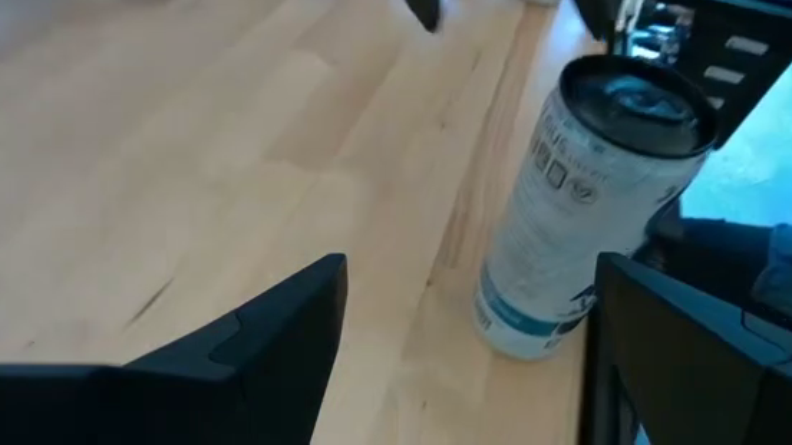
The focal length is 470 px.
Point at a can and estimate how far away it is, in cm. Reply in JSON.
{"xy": [624, 134], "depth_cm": 15.8}
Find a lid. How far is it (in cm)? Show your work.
Pixel: (634, 101)
Edges: (561, 80), (715, 131)
Size in the image = sqrt((715 - 561)**2 + (131 - 80)**2) = 162 px
Actual size ~ 5.6 cm
Depth = focal length * actual size / size in the image = 470 * 5.6 / 162 = 16.2 cm
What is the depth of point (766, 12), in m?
0.558
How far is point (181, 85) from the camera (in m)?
0.374
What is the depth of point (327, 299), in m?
0.091
